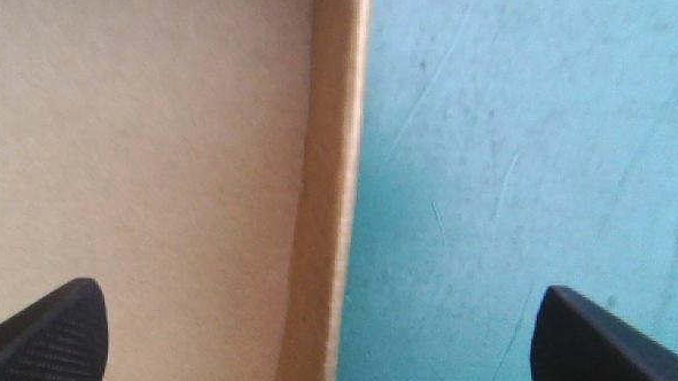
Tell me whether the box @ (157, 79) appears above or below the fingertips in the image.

above

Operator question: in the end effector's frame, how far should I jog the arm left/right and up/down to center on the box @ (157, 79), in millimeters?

left 60 millimeters, then up 31 millimeters

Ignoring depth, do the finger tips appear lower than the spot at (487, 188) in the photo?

yes

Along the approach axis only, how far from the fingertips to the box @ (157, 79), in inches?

4.2 inches

